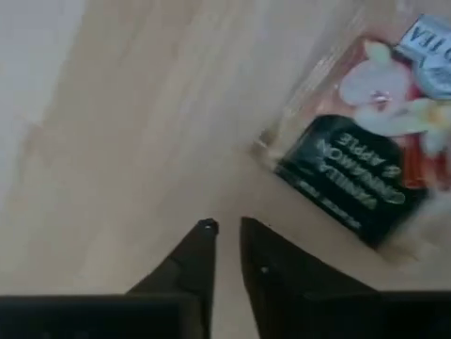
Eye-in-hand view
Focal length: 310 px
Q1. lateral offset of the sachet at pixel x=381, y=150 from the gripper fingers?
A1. Right 2.0 inches

